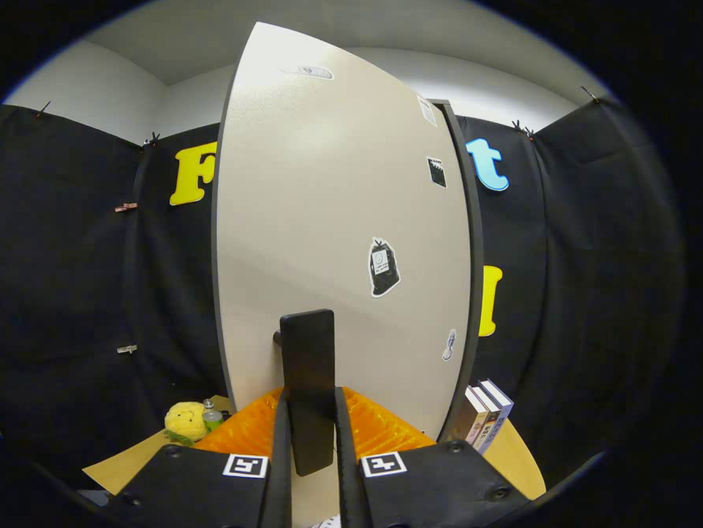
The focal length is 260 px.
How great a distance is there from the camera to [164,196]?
80.7 centimetres

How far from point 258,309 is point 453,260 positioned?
0.243 metres

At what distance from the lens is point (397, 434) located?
8.8cm

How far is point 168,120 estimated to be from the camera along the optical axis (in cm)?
87.0

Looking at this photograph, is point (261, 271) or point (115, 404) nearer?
point (261, 271)

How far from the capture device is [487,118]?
0.896 meters

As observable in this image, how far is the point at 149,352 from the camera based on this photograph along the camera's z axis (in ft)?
2.445

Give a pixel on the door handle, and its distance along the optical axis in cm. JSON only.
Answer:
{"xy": [307, 388], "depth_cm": 12.3}

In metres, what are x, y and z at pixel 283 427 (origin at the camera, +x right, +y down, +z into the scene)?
(-0.028, 0.086, 0.093)

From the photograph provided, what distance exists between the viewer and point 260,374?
138mm

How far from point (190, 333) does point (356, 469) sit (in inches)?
37.74

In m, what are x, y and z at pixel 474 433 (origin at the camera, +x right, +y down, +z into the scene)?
(0.303, 0.425, 0.416)

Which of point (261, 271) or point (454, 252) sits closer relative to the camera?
point (261, 271)

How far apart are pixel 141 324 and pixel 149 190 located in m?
0.647

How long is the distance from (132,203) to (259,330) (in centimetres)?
110.0

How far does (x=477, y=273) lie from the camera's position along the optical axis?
0.333 meters

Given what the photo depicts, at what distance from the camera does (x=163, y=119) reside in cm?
87.3

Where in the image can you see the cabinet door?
(341,222)

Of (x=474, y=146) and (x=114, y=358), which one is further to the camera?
(x=474, y=146)
